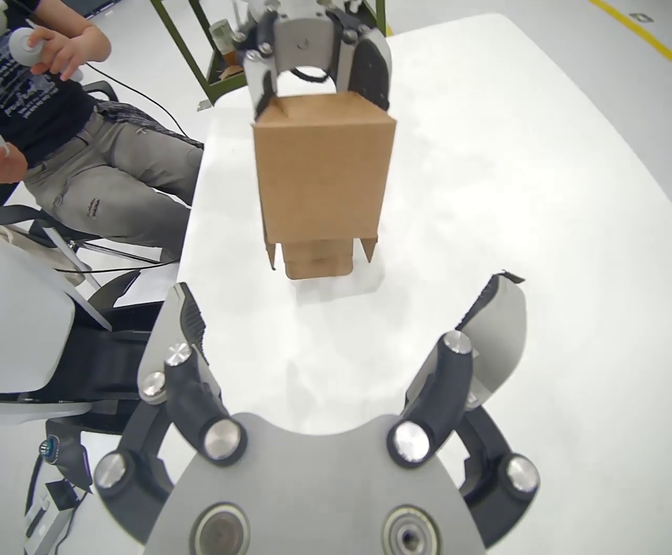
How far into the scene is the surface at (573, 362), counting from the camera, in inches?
7.6 inches
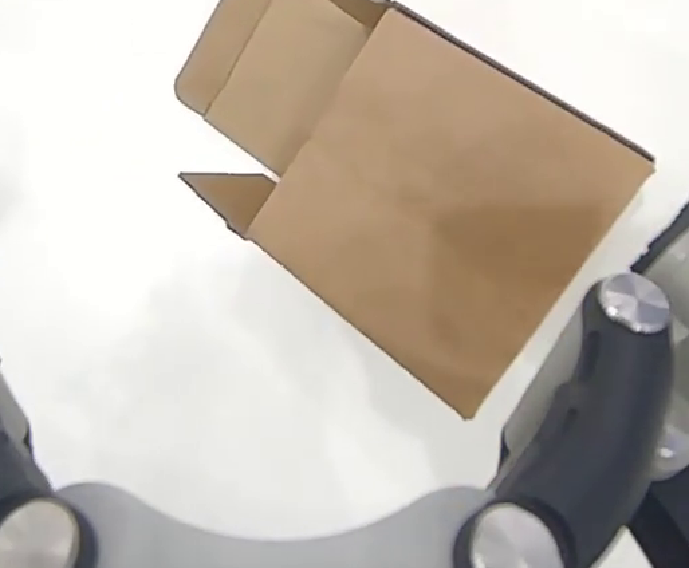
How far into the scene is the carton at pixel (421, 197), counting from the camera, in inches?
7.2 inches
